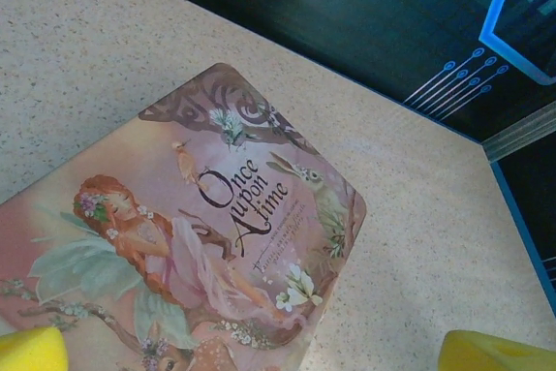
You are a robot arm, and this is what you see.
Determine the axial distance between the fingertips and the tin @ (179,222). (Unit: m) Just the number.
0.128

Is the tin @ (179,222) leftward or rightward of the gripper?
left

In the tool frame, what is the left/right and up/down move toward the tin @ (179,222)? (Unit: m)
0.043 left, then 0.035 down

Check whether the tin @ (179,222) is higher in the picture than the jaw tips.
yes

